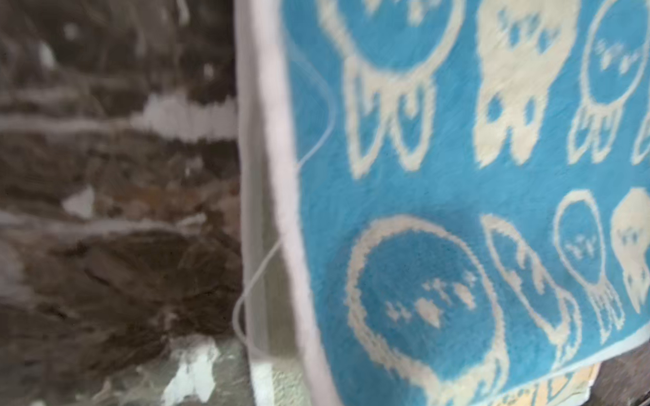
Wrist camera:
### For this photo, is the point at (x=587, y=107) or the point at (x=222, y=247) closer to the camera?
Going with the point at (x=222, y=247).

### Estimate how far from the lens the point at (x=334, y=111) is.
About 9.5 centimetres.

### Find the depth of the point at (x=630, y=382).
Depth: 31.1 centimetres.

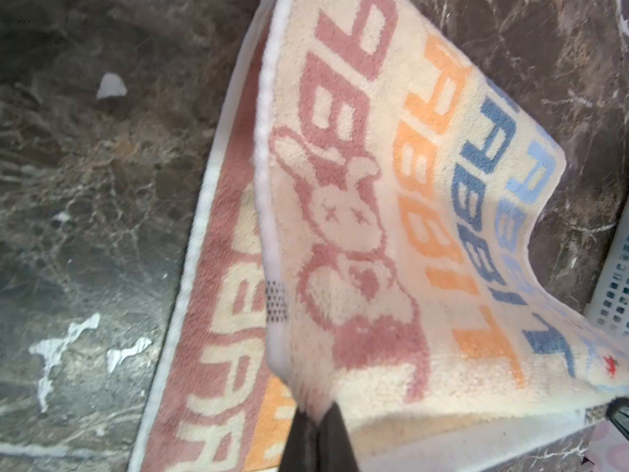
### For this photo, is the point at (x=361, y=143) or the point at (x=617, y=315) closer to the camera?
Going with the point at (x=361, y=143).

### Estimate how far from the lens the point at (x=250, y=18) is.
About 15.2 centimetres.

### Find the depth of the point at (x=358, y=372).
Depth: 9.9 centimetres.

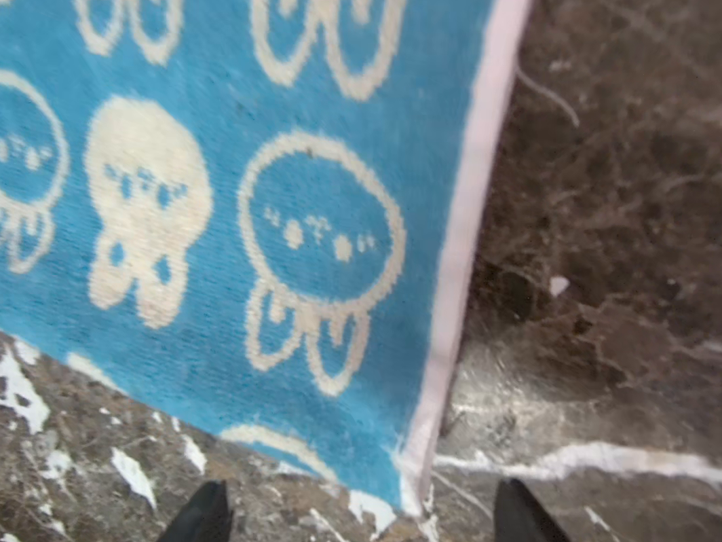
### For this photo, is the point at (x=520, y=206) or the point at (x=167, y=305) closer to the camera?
Going with the point at (x=520, y=206).

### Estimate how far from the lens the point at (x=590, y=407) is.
About 12.3 centimetres.

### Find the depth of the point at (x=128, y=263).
Depth: 14.9 centimetres.

